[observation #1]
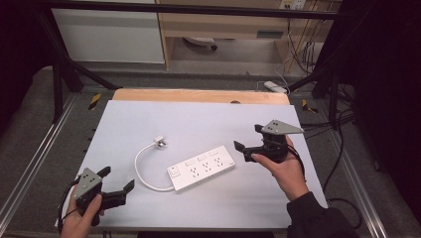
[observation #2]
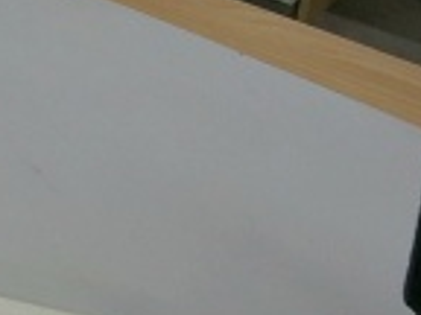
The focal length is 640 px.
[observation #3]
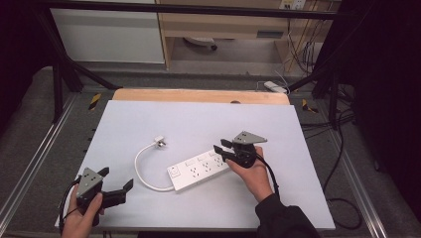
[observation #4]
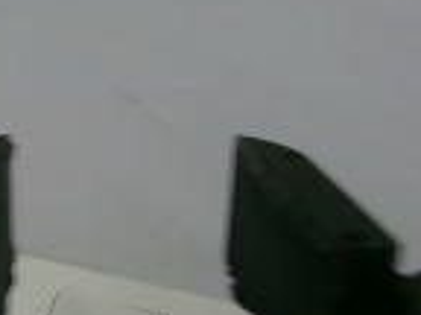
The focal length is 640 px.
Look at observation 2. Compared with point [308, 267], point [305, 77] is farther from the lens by 14.6 centimetres.
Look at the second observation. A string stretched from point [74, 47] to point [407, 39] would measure 131.2 centimetres.
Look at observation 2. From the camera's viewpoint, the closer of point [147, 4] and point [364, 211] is point [364, 211].
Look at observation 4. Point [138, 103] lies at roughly 25.3 centimetres from the camera.
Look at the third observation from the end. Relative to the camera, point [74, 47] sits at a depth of 43.1 centimetres.
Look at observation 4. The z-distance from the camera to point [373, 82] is 27.0 centimetres.
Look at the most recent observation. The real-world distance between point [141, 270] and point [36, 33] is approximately 14.1 centimetres.
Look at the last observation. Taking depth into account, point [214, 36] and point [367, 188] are 10.1 centimetres apart.
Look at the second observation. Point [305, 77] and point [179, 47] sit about 9.0 centimetres from each other.
